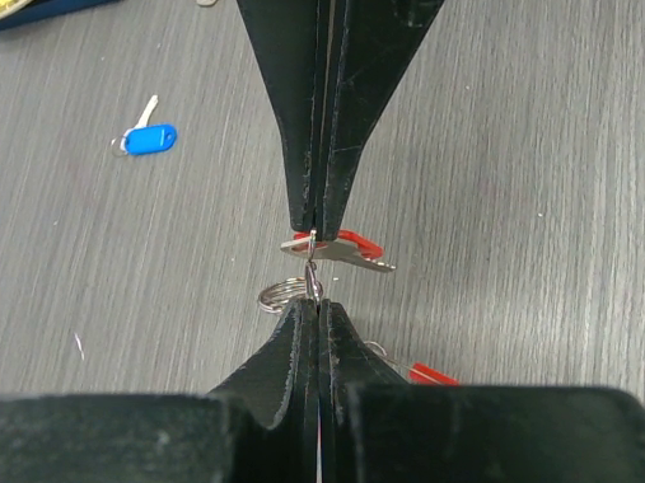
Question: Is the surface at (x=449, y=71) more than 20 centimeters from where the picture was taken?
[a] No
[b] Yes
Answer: [b]

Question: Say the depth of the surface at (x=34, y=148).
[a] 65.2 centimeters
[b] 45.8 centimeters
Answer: [b]

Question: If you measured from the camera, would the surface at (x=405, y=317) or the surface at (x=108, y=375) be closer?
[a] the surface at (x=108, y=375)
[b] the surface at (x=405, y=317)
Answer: [b]

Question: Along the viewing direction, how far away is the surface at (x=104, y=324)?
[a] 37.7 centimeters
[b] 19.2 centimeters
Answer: [a]

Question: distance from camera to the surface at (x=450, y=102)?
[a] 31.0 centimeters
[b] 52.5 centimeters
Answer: [a]

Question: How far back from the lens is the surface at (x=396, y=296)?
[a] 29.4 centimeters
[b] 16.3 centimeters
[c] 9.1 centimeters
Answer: [a]

